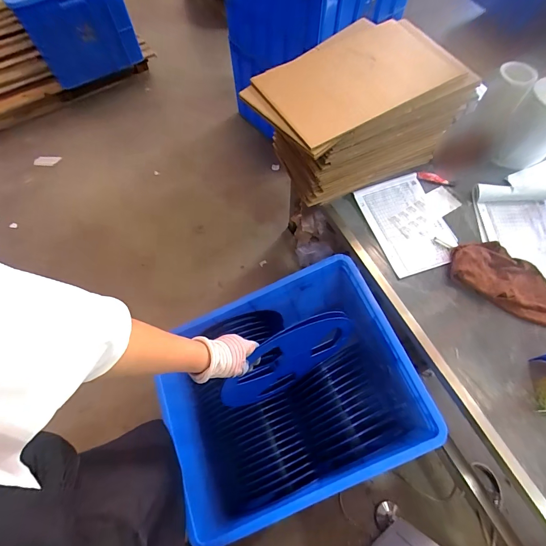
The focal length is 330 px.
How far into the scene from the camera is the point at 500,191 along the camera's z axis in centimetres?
93.3

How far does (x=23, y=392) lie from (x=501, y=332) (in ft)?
3.00

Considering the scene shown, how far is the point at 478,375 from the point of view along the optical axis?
2.504 ft

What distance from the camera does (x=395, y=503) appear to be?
1031 mm

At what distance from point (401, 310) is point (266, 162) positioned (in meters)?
1.04

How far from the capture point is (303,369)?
0.78 m

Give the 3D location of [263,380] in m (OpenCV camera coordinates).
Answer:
(-0.020, 0.227, 0.689)

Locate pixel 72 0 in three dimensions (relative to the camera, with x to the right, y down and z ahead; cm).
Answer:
(-95.8, -130.1, 155.0)

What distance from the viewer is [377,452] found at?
721 millimetres

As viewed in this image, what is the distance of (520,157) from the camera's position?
94.3cm

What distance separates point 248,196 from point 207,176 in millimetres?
231

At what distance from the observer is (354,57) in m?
0.77

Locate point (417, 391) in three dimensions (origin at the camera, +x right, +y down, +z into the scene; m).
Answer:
(0.326, 0.267, 0.734)

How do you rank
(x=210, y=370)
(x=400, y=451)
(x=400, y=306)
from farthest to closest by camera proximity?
1. (x=400, y=306)
2. (x=400, y=451)
3. (x=210, y=370)

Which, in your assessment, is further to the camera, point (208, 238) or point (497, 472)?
point (208, 238)

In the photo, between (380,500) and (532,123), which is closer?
(532,123)

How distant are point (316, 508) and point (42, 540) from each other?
1.05 metres

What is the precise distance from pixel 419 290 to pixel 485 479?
700 millimetres

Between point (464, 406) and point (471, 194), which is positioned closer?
point (464, 406)

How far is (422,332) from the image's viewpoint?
0.80 metres

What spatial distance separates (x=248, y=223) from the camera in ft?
5.06

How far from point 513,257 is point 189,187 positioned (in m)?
1.34

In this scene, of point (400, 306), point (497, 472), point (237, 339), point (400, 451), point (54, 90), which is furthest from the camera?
point (54, 90)
